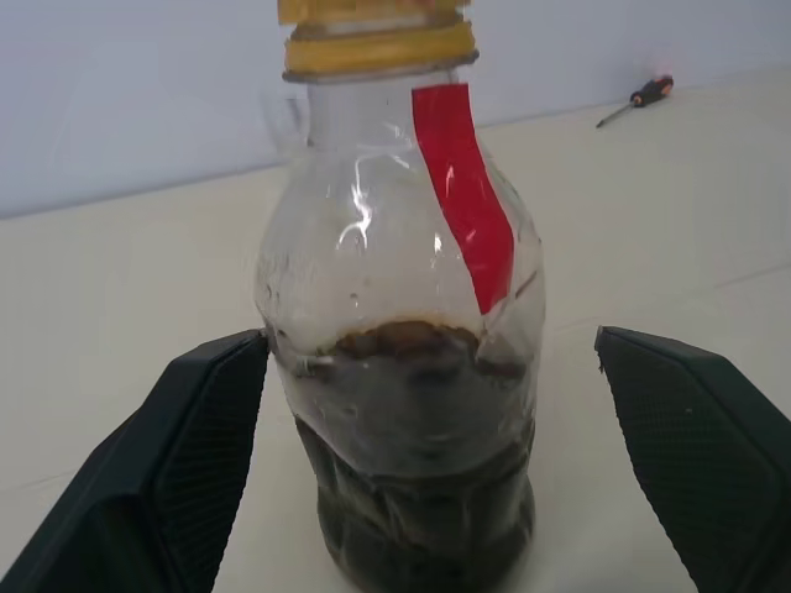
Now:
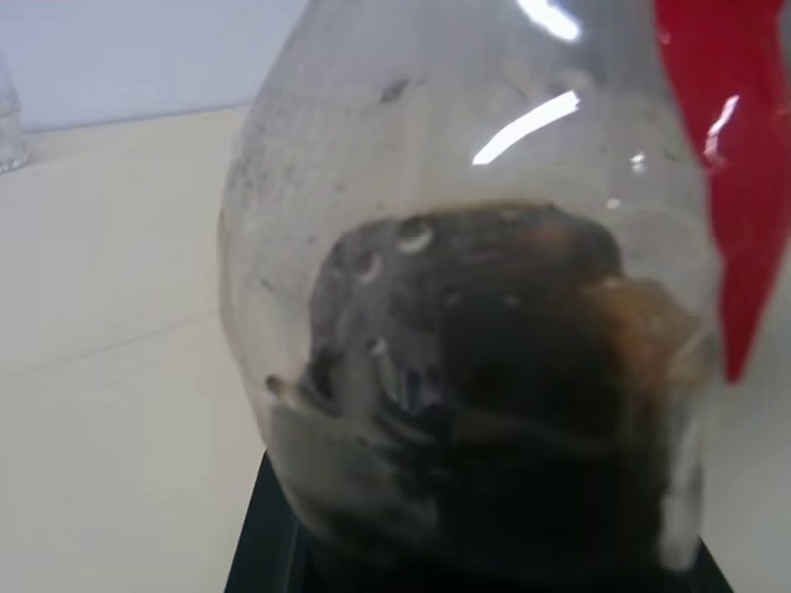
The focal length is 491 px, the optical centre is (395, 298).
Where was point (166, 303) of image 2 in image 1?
[587, 282]
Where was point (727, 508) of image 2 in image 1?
out of view
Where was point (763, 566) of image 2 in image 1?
out of view
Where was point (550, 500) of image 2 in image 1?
on the gripper
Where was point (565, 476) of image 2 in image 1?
on the gripper
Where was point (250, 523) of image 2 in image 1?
on the gripper
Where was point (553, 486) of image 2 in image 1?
on the gripper
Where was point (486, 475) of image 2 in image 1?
on the gripper
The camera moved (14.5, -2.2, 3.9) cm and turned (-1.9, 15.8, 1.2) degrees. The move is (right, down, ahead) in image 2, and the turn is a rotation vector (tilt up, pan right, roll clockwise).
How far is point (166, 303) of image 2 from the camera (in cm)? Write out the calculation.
Match in image 1: (587, 282)
Lens distortion: small
With the camera's turn undone = (587, 282) rotated by (1.9, -15.8, -1.2) degrees = (442, 265)
Disparity in x = 442 - 166 = 276 px
Pixels from centre = 442 - 395 = 47 px
Depth = (focal length * move right - pixels from centre * move ahead) / disparity = (491 * 14.5 - 47 * 3.9) / 276 = (7119.5 - 183.3) / 276 = 6936.2 / 276 = 25.1 cm
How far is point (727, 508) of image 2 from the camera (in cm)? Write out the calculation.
Match in image 1: out of view, so can't triangulate
Depth by eye: about 15.4 cm
